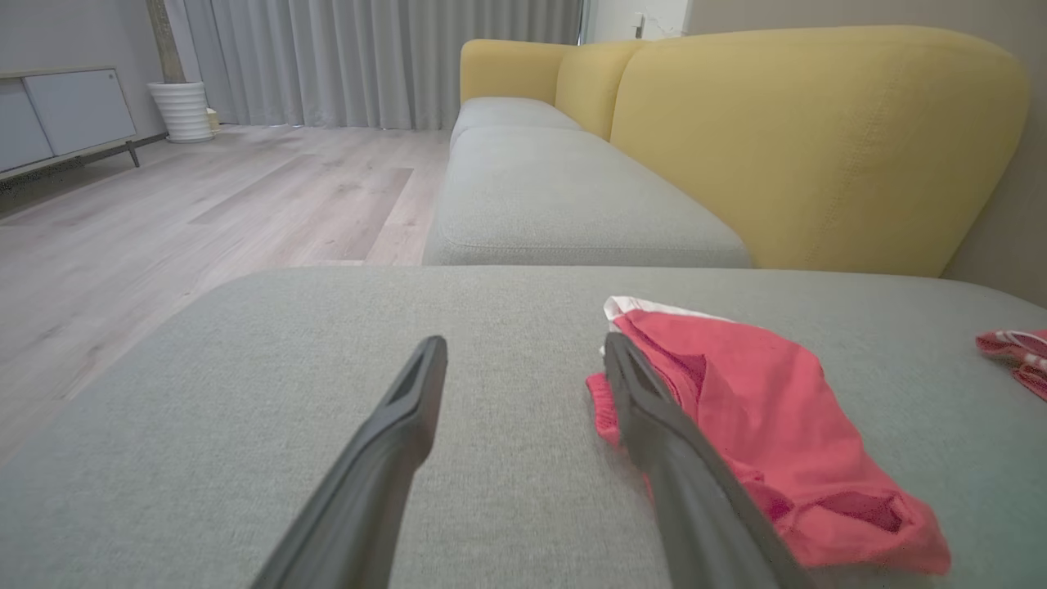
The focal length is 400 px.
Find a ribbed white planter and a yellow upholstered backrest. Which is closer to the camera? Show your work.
Ribbed white planter: at (185, 110), depth ~ 256.1 cm
Yellow upholstered backrest: at (818, 147), depth ~ 60.1 cm
Compare the depths: 60.1 < 256.1
Closer: yellow upholstered backrest
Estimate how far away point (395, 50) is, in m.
3.160
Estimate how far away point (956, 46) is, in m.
0.499
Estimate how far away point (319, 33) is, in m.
3.052
